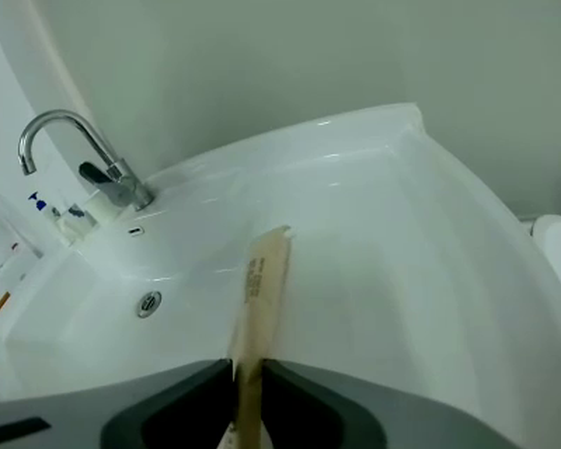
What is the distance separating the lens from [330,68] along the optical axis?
15.77 inches

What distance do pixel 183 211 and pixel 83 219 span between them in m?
0.389

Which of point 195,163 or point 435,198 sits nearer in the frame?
point 435,198

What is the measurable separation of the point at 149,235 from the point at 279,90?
408 millimetres

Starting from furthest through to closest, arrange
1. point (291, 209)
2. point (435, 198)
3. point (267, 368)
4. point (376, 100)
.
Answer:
1. point (376, 100)
2. point (291, 209)
3. point (435, 198)
4. point (267, 368)

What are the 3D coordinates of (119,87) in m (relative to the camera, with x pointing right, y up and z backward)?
(-0.414, 0.394, -0.440)

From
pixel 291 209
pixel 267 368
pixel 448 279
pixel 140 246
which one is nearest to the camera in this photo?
pixel 267 368

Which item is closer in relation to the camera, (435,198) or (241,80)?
(435,198)

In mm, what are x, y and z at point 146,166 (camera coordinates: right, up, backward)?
(-407, 195, -579)

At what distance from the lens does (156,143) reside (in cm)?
53.7

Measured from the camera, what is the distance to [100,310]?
0.365 m

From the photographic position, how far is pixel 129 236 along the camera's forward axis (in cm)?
37.3

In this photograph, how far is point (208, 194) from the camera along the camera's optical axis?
349 millimetres

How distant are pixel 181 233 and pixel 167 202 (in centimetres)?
7.9

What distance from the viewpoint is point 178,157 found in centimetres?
55.7

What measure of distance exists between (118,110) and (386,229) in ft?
2.318

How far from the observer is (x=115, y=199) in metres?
0.313

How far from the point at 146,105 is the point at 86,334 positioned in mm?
595

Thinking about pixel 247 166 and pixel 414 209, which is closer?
pixel 414 209

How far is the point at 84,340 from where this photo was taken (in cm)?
30.2

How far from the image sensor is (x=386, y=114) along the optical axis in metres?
0.283

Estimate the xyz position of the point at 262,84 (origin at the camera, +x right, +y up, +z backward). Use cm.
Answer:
(-3.1, 30.9, -43.5)

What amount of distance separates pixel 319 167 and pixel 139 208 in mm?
356
